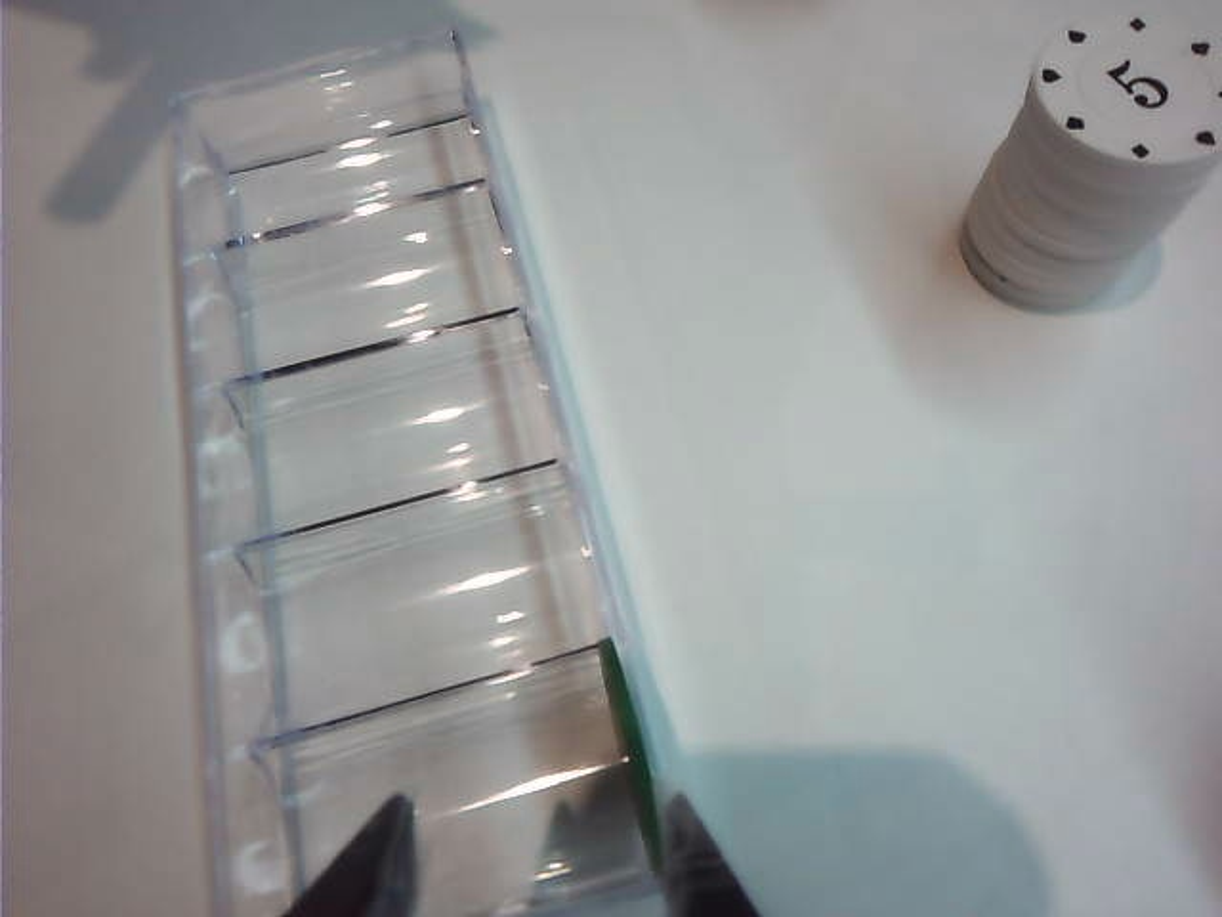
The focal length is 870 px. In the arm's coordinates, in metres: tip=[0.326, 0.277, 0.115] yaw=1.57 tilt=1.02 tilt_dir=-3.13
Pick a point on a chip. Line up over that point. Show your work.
Chip: at (631, 751)
Spot straight below the gripper: (584, 837)
Offset right in the image ≈ 0.009 m
Offset up in the image ≈ 0.013 m
Image right, in the arm's axes = (cos(yaw), sin(yaw)) = (cos(1.57), sin(1.57)) = (0.001, 1.000)
Image up, in the arm's axes = (-sin(yaw), cos(yaw)) = (-1.000, 0.001)
Move = offset right · image right + offset up · image up = 0.009 · (0.001, 1.000) + 0.013 · (-1.000, 0.001) = (-0.013, 0.009) m
Goal = tip + move = (0.326, 0.277) + (-0.013, 0.009) = (0.313, 0.286) m
Length of the move = √((-0.013)² + 0.009²) = 0.016 m
Lined up before moving (within 0.02 m)? 0.016 < 0.02, so yes
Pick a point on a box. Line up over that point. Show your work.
Box: at (365, 394)
Spot straight below the gripper: (584, 837)
Offset right in the image ≈ -0.056 m
Offset up in the image ≈ 0.097 m
Image right, in the arm's axes = (cos(yaw), sin(yaw)) = (cos(1.57), sin(1.57)) = (0.001, 1.000)
Image up, in the arm's axes = (-sin(yaw), cos(yaw)) = (-1.000, 0.001)
Move = offset right · image right + offset up · image up = -0.056 · (0.001, 1.000) + 0.097 · (-1.000, 0.001) = (-0.097, -0.056) m
Goal = tip + move = (0.326, 0.277) + (-0.097, -0.056) = (0.229, 0.221) m
Length of the move = √((-0.097)² + (-0.056)²) = 0.112 m
Lined up before moving (within 0.02 m)? 0.112 ≥ 0.02, so no
